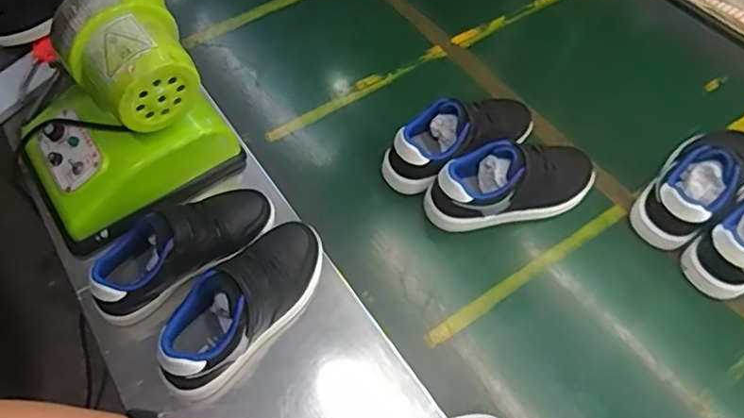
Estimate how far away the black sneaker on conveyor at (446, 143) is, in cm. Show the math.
Edges: (381, 175), (523, 103)
True span ≈ 20.9 cm
Span in pixels = √((523 − 381)² + (175 − 103)²) = 159 px
Focal length ≈ 590 px
Distance = focal length × true span / span in pixels = 590 × 20.9 / 159 = 77.6 cm
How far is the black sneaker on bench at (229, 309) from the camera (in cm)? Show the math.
Edges: (164, 379), (316, 231)
True span ≈ 22.1 cm
Span in pixels = √((316 − 164)² + (379 − 231)²) = 212 px
Distance = focal length × true span / span in pixels = 590 × 22.1 / 212 = 61.5 cm
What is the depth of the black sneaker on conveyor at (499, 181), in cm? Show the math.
Edges: (423, 199), (595, 170)
True span ≈ 21.9 cm
Span in pixels = √((595 − 423)² + (199 − 170)²) = 174 px
Distance = focal length × true span / span in pixels = 590 × 21.9 / 174 = 74.3 cm
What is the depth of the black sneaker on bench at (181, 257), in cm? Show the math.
Edges: (94, 302), (256, 190)
True span ≈ 21.8 cm
Span in pixels = √((256 − 94)² + (302 − 190)²) = 197 px
Distance = focal length × true span / span in pixels = 590 × 21.8 / 197 = 65.3 cm
